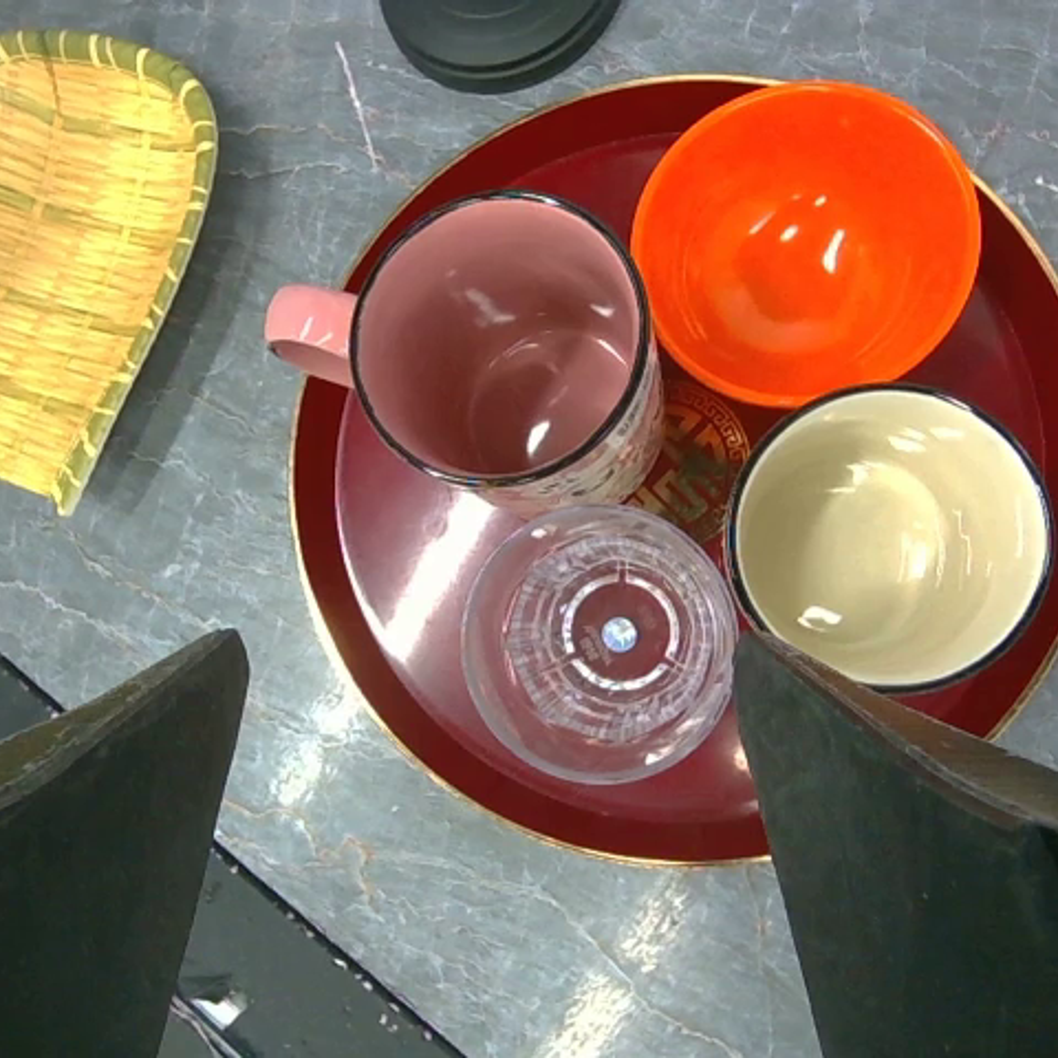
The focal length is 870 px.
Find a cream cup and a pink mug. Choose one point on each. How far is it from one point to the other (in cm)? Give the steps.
Cream cup: pixel (887, 516), depth ~ 31.5 cm
Pink mug: pixel (494, 347), depth ~ 33.4 cm
Difference in the image plane ~ 15.8 cm
Depth difference = 33.4 - 31.5 = 1.9 cm
Total distance = sqrt(difference in the image plane**2 + depth difference**2) = sqrt(15.8**2 + 1.9**2) = 15.9 cm
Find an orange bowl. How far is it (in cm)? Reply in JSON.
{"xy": [807, 232], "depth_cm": 30.8}
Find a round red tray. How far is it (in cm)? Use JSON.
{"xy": [393, 545], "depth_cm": 36.8}
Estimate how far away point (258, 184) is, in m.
0.404
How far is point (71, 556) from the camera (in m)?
0.411
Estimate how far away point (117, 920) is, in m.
0.100
